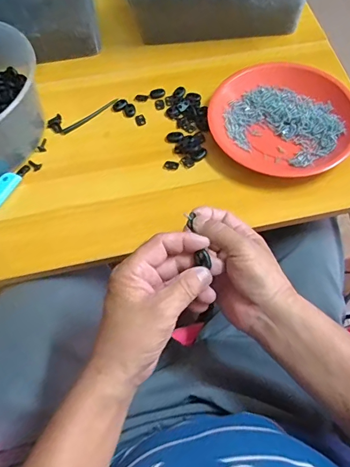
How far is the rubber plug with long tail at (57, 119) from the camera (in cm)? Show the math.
Edge pixels: (47, 121), (115, 103)
Physical size ≈ 9.7 cm
Size in pixels = √((115 - 47)² + (121 - 103)²) = 70 px
Focal length ≈ 410 px
Depth = focal length × physical size / size in pixels = 410 × 9.7 / 70 = 56.8 cm
